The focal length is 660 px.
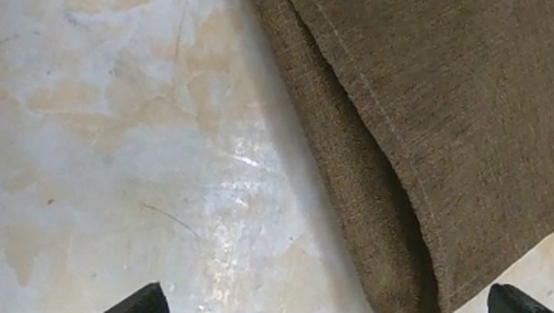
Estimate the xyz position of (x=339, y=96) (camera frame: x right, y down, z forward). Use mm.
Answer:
(23, -21, 239)

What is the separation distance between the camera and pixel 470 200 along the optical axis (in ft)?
0.926

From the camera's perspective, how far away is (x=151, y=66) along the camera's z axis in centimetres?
22.6

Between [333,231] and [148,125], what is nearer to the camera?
[148,125]

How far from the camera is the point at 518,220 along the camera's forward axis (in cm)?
29.7

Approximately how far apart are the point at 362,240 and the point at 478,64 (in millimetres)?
92

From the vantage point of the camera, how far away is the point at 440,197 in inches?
10.71

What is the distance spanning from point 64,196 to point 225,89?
0.213 ft

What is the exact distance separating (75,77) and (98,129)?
0.69 inches

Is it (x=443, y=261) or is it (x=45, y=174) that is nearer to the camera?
(x=45, y=174)

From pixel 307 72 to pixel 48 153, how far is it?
0.089m

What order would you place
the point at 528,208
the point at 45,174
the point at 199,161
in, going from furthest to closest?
the point at 528,208, the point at 199,161, the point at 45,174

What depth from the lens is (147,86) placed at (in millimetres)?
226

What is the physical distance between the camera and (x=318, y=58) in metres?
0.233

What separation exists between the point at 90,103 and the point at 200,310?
0.275 ft

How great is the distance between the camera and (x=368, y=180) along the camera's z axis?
0.818ft

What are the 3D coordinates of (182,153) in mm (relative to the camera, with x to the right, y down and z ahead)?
(-32, -1, 233)

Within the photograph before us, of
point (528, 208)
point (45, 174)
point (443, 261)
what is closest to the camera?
point (45, 174)

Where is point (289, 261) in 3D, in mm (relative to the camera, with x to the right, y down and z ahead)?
(5, 41, 256)

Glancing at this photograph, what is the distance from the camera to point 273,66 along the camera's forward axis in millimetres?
245

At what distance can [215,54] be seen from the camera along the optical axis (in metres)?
0.235

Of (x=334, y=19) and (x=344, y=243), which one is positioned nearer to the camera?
(x=334, y=19)
